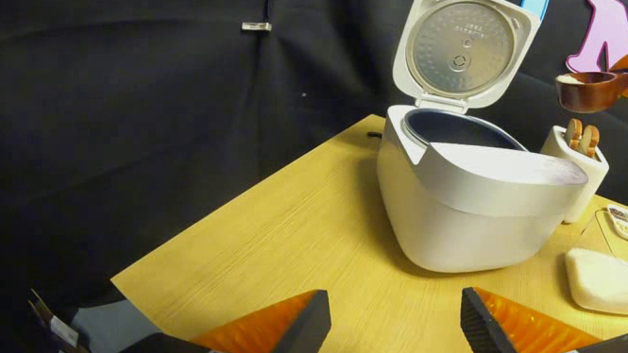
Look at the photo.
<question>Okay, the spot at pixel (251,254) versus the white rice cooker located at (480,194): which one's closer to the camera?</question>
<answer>The white rice cooker located at (480,194).</answer>
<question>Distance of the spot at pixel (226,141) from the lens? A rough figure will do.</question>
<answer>37 inches.</answer>
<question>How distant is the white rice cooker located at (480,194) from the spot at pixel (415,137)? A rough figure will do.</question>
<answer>6 inches.</answer>
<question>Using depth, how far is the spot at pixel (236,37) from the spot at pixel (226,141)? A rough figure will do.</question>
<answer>14 inches.</answer>
